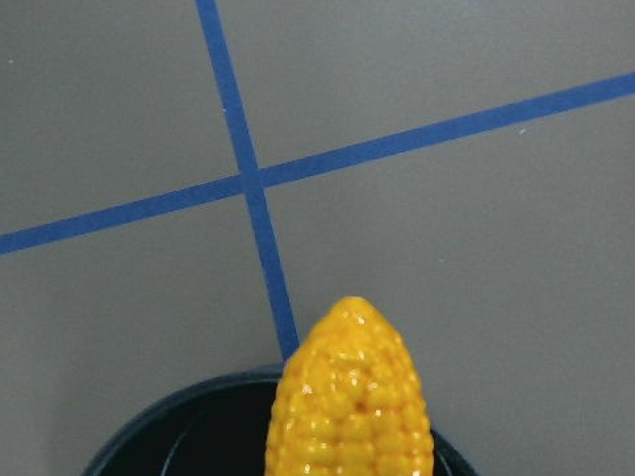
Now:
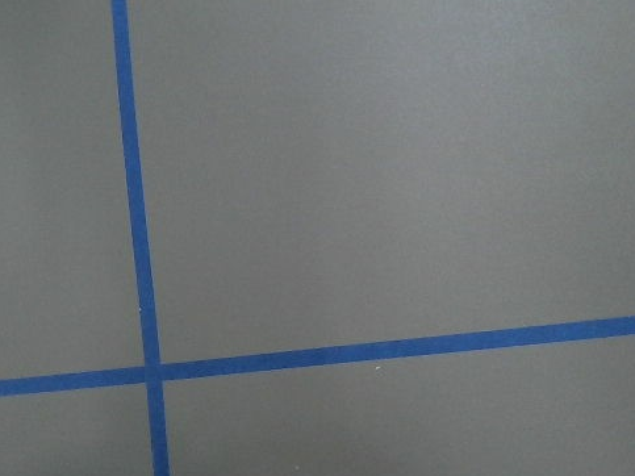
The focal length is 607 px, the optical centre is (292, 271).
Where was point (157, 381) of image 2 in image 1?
[256, 189]
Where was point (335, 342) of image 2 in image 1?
[467, 109]
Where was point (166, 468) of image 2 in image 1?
[282, 288]
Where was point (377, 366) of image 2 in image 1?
[522, 129]
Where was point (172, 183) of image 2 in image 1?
out of view
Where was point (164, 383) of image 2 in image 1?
[265, 189]
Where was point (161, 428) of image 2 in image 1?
[269, 242]
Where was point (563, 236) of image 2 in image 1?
out of view
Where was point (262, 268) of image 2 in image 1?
[367, 38]
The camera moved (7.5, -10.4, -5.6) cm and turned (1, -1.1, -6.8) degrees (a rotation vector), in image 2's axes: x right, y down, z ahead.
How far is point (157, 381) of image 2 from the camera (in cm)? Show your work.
Same point in image 1: (256, 189)
Lens distortion: small
Corrected for the turn = (256, 189) rotated by (-1, 1.1, 6.8) degrees = (277, 197)
Disparity in y = 197 - 381 = -184 px
Pixels from centre = 197 - 271 = -74 px
Depth = (focal length * move down - pixels from centre * move ahead) / disparity = (607 * (-10.4) - (-74) * (-5.6)) / (-184) = (-6312.8 - 414.4) / (-184) = -6727.2 / (-184) = 36.6 cm
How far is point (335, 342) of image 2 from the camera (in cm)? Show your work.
Same point in image 1: (467, 109)
Lens distortion: small
Corrected for the turn = (467, 109) rotated by (-1, 1.1, 6.8) degrees = (496, 142)
Disparity in y = 142 - 342 = -200 px
Pixels from centre = 142 - 271 = -129 px
Depth = (focal length * move down - pixels from centre * move ahead) / disparity = (607 * (-10.4) - (-129) * (-5.6)) / (-200) = (-6312.8 - 722.4) / (-200) = -7035.2 / (-200) = 35.2 cm
